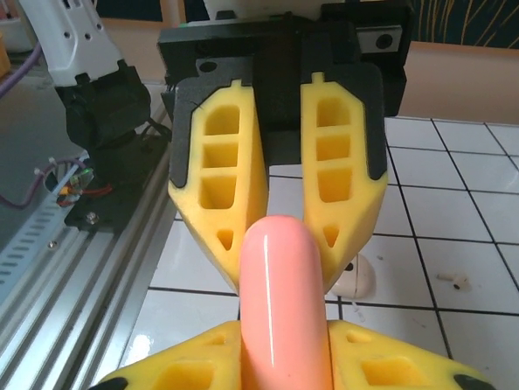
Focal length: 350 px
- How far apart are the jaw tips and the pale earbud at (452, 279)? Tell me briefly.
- The gap is 34.7 cm.
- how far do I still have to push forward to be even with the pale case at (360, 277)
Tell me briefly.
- Around 22.6 cm to go.
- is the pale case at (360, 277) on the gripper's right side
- Yes.
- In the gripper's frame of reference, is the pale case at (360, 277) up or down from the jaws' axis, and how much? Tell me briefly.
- It's 14.9 cm down in the gripper's frame.
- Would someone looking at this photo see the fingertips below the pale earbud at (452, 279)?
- Yes.
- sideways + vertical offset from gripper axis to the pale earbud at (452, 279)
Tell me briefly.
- Move the gripper 18.9 cm right and 16.3 cm down.
